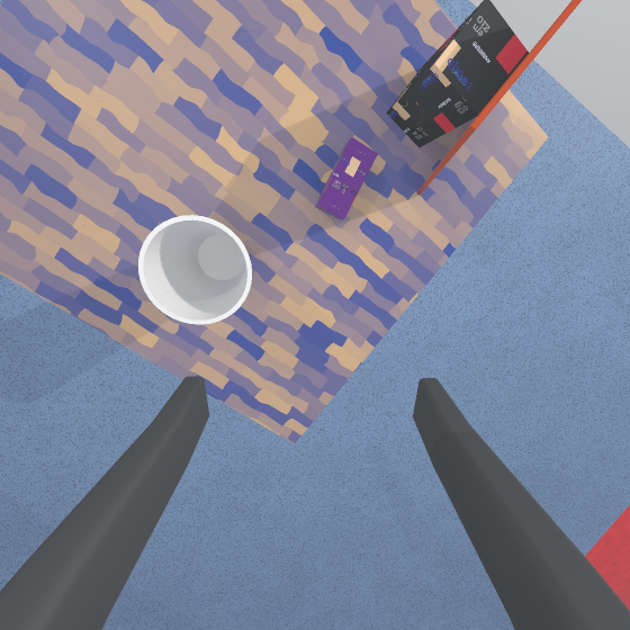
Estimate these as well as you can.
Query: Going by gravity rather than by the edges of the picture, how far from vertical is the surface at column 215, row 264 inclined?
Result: 90°
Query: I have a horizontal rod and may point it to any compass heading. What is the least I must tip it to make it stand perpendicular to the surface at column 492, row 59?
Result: 90°
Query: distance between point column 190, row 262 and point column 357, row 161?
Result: 171 millimetres
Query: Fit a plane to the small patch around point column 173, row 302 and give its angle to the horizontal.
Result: 84°
